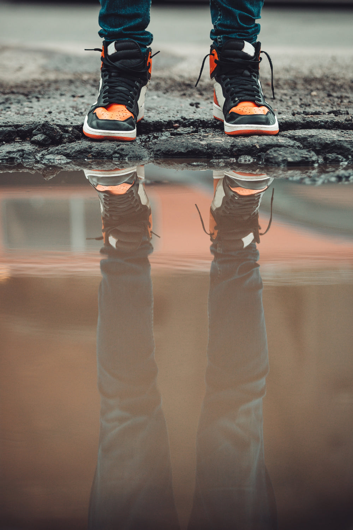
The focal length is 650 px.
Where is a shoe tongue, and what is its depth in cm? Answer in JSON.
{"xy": [125, 53], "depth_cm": 127.8}
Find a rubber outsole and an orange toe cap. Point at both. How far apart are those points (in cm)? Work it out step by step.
Rubber outsole: at (243, 128), depth: about 126.0 cm
Orange toe cap: at (113, 112), depth: about 126.3 cm
Offset in the image plane: about 25.3 cm
Depth offset = 126.3 - 126.0 = 0.3 cm
Distance = sqrt(offset in the image plane^2 + depth offset^2) = sqrt(25.3^2 + 0.3^2) = 25.3 cm
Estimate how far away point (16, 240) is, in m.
0.895
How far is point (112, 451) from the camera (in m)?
0.660
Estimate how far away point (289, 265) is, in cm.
84.7
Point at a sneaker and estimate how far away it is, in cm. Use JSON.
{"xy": [119, 92], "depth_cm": 129.0}
